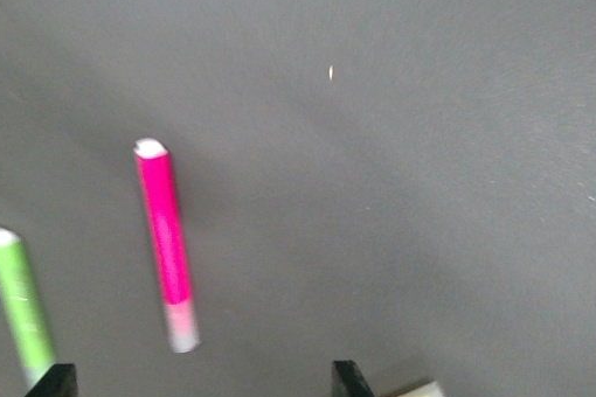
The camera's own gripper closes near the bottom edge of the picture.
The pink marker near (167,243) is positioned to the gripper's left.
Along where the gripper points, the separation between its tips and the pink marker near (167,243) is 96 mm.
